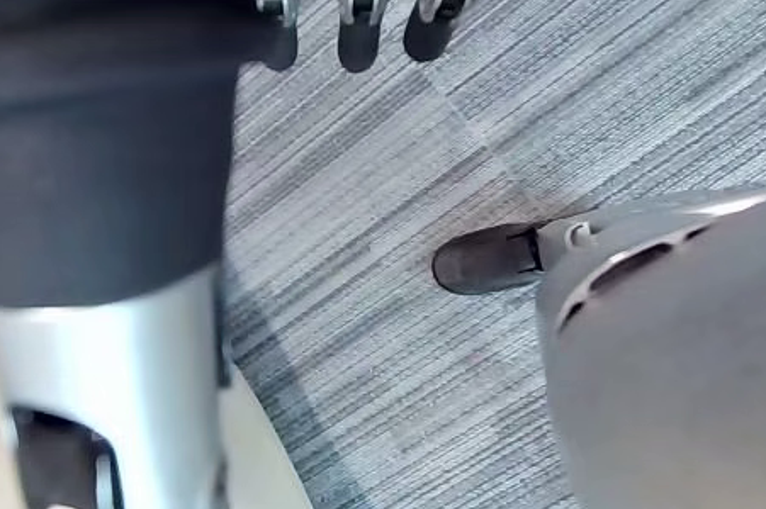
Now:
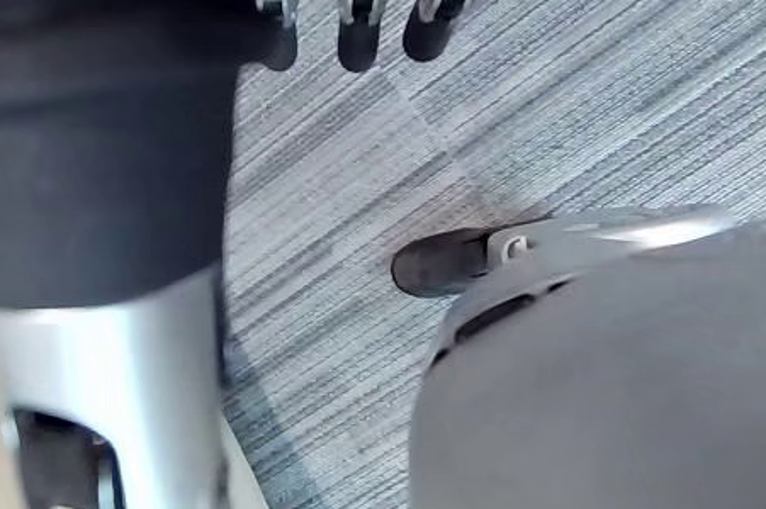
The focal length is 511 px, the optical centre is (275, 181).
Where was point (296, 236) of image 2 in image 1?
[333, 234]
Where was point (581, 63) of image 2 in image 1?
[625, 54]
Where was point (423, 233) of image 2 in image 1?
[464, 229]
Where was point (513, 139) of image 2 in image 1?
[556, 133]
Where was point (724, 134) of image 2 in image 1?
out of view
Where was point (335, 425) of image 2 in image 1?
[377, 424]
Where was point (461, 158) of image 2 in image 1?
[501, 153]
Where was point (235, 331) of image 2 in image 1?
[273, 330]
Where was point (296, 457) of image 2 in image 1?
[337, 456]
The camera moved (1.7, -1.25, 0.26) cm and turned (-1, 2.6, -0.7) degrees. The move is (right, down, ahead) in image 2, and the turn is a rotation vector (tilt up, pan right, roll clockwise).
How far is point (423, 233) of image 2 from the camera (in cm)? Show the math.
Same point in image 1: (464, 229)
Lens distortion: small
With the camera's turn undone = (464, 229) rotated by (1, -2.6, 0.7) degrees = (437, 221)
Shift in x = 437 - 423 = 14 px
Pixels from centre = 437 - 275 = 162 px
Depth = (focal length × move right - pixels from centre × move ahead) / shift = (511 × 1.7 - 162 × 0.26) / 14 = (868.7 - 42.12) / 14 = 826.58 / 14 = 59.0 cm
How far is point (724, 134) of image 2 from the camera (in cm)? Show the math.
Same point in image 1: out of view, so can't triangulate
Depth by eye ≈ 52.6 cm
